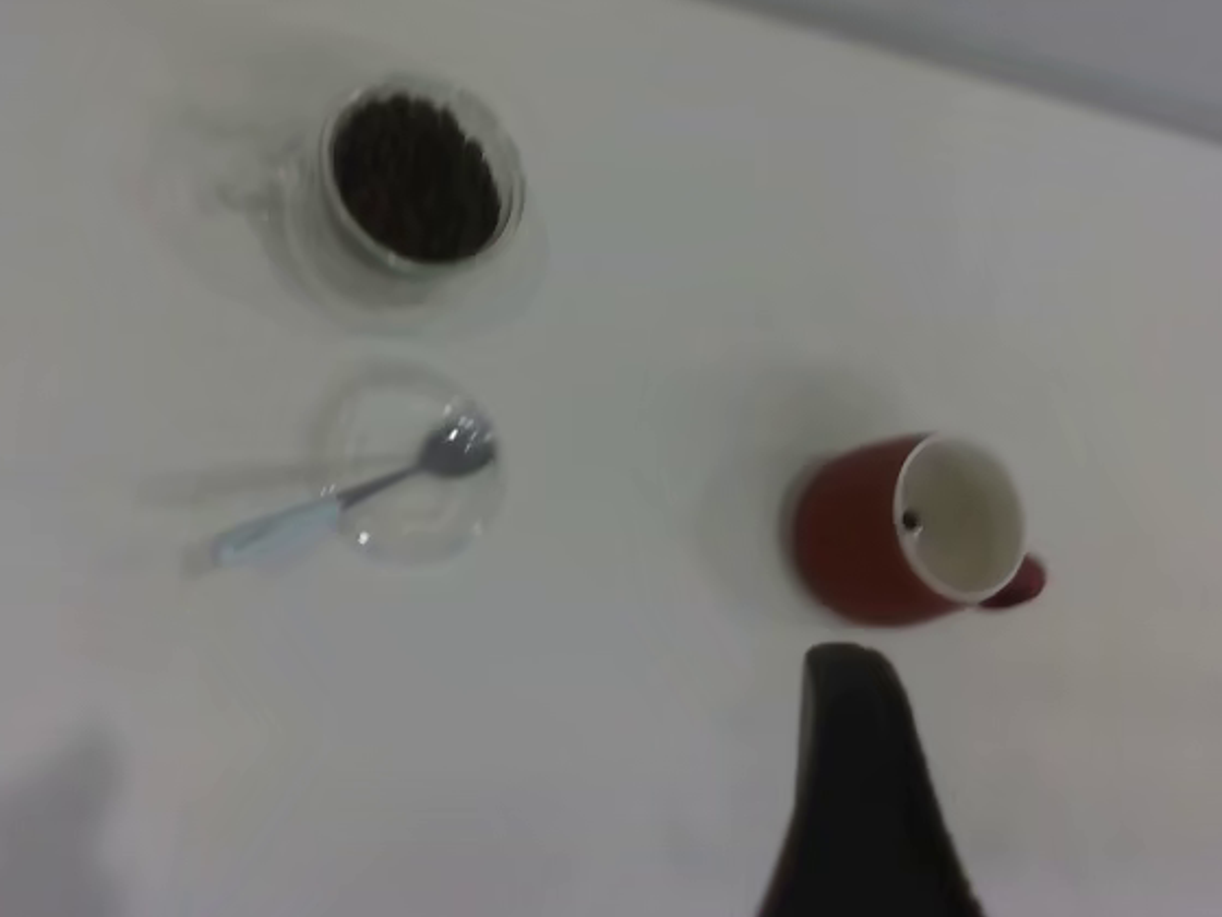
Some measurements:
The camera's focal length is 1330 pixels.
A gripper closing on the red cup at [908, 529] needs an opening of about 4.4 inches.
